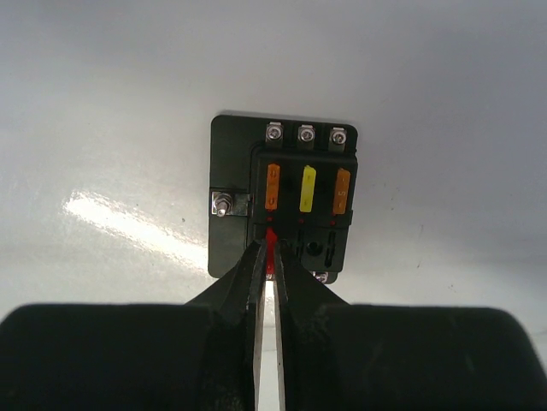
Is the yellow fuse seen at (308, 179) to the gripper's left or to its right?

right

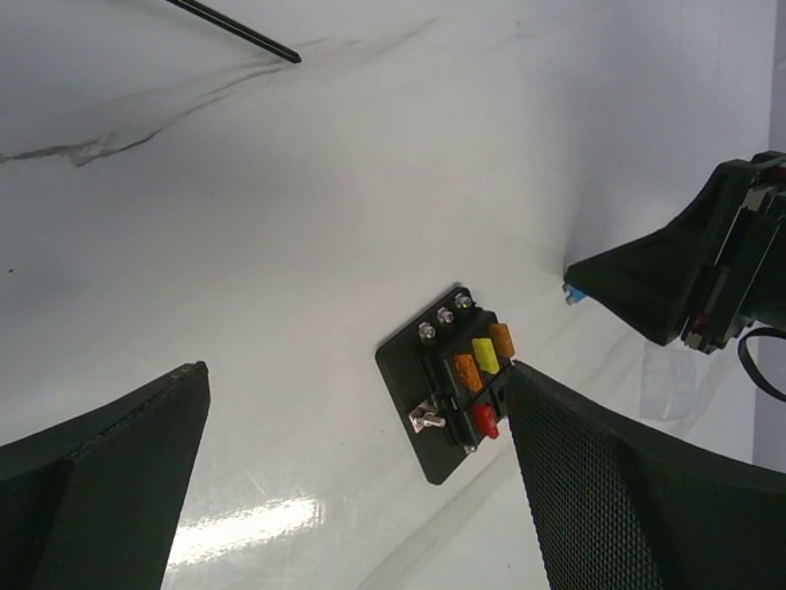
Is the thin black rod to the gripper's left or to its right?

left

